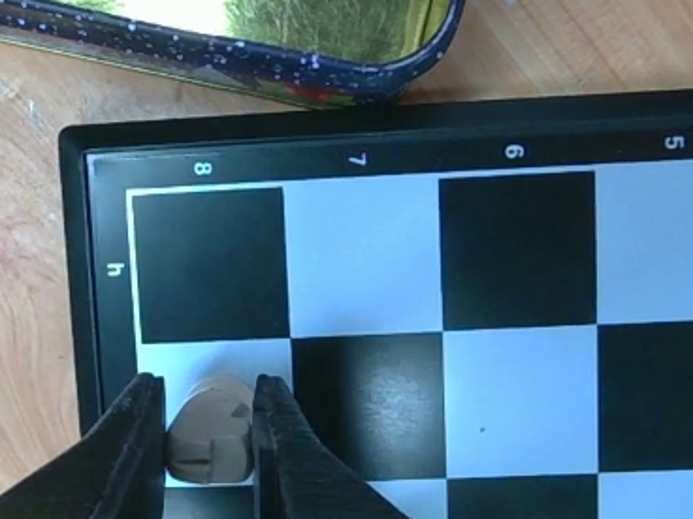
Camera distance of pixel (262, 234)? 16.8 cm
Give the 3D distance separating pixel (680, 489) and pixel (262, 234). 10.3 cm
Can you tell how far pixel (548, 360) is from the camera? 17.4 cm
